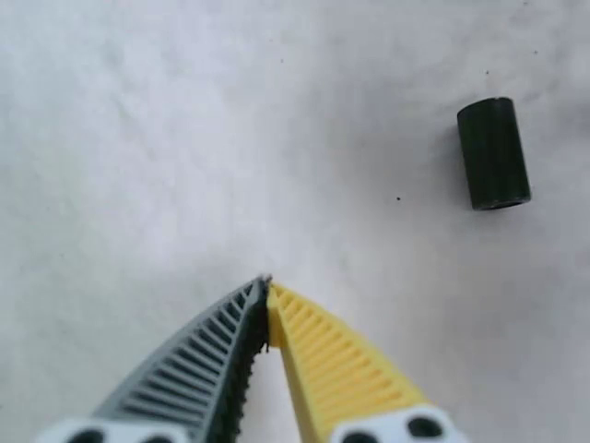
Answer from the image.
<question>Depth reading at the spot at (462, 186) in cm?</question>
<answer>around 14.4 centimetres</answer>
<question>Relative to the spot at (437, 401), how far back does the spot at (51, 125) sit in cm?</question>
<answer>around 3.0 centimetres</answer>
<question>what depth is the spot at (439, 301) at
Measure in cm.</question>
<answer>around 13.8 centimetres</answer>
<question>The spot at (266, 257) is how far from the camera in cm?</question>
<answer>around 14.7 centimetres</answer>
